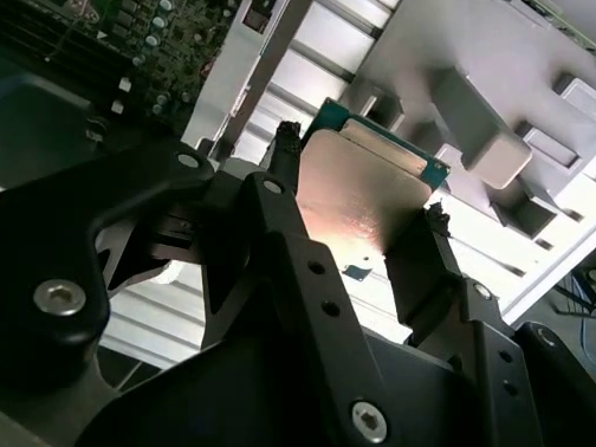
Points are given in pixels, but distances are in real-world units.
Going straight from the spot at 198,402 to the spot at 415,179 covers 99 millimetres.
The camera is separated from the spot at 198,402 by 62 millimetres.
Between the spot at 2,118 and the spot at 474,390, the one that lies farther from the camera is the spot at 2,118.
